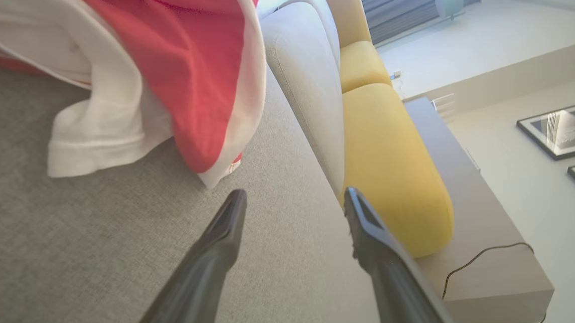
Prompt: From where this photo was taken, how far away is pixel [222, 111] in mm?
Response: 148 mm

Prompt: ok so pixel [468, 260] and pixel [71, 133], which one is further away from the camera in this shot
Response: pixel [468, 260]

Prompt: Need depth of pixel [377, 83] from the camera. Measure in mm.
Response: 1628 mm

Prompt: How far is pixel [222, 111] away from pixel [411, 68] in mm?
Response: 2616 mm

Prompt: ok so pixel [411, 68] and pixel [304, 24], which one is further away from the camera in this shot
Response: pixel [411, 68]

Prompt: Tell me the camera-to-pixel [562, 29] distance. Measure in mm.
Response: 1716 mm

